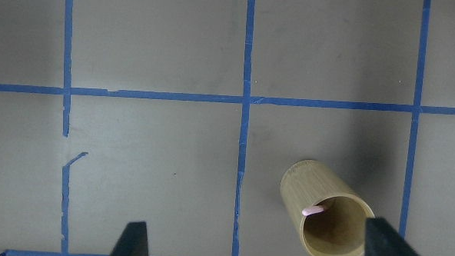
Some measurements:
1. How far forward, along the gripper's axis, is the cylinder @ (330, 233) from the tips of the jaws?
27.2 cm
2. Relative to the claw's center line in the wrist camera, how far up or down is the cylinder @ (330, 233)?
down: 14.1 cm
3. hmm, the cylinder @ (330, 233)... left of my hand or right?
right
